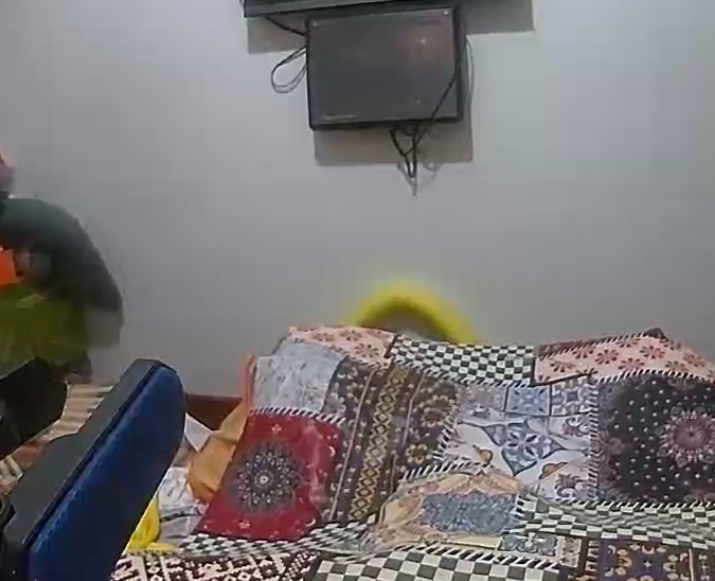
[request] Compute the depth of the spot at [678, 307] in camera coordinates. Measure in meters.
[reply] Close to 1.591 meters.
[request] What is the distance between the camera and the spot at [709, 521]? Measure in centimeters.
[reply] The camera is 65.2 centimeters from the spot at [709, 521].
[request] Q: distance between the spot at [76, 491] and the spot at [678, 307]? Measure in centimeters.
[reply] About 174.1 centimeters apart.
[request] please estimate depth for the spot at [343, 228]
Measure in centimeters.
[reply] The depth is 175.8 centimeters.
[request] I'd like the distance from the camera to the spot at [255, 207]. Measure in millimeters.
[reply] Depth: 1807 millimeters.
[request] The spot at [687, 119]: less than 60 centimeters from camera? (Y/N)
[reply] N
